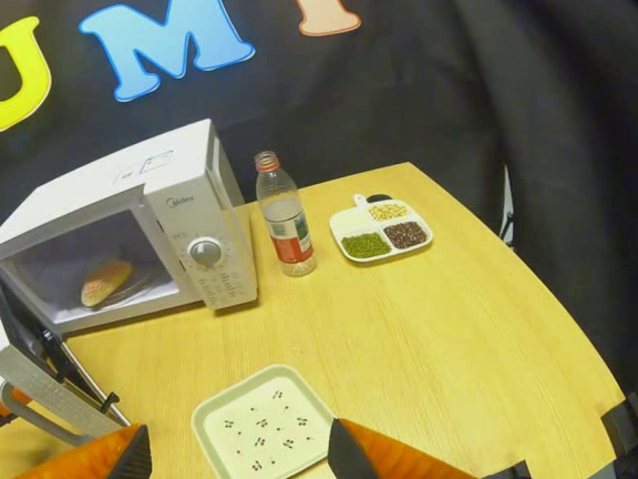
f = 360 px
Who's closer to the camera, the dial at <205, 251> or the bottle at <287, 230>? It looks like the dial is nearer.
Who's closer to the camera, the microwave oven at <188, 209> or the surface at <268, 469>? It looks like the surface at <268, 469> is nearer.
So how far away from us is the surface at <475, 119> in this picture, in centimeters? It's 80.3 centimeters away.
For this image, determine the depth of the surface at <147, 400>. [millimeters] Somewhere near 386 millimeters.
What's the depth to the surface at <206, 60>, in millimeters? I'd say 628 millimeters.
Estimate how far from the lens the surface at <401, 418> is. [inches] That's 13.0 inches.
